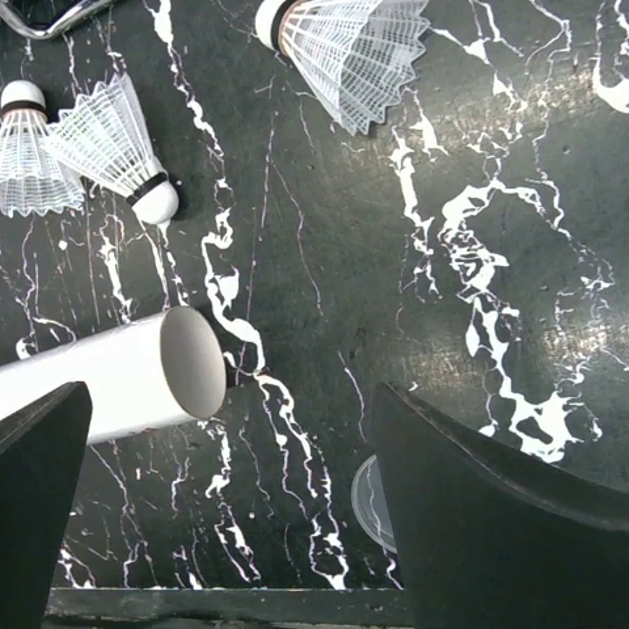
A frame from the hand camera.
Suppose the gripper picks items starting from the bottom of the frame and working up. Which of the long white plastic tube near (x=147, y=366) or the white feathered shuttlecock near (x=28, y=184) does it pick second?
The white feathered shuttlecock.
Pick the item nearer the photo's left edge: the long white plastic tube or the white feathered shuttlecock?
The white feathered shuttlecock.
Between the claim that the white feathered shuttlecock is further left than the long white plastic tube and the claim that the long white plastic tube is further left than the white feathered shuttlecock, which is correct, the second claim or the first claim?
The first claim.
